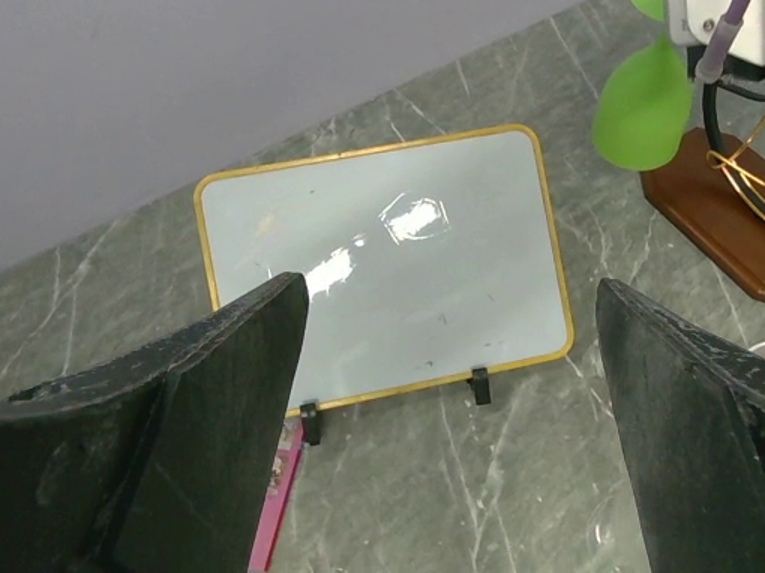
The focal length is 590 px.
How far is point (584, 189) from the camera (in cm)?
64.4
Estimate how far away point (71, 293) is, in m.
0.597
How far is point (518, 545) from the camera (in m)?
0.461
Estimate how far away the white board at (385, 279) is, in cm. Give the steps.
Real size ~ 20.8 cm
Edges: (363, 151), (406, 391)
Apparent size = sqrt((406 - 363)**2 + (391 - 151)**2) = 244 px
Distance = focal length * real size / apparent size = 590 * 20.8 / 244 = 50.3 cm
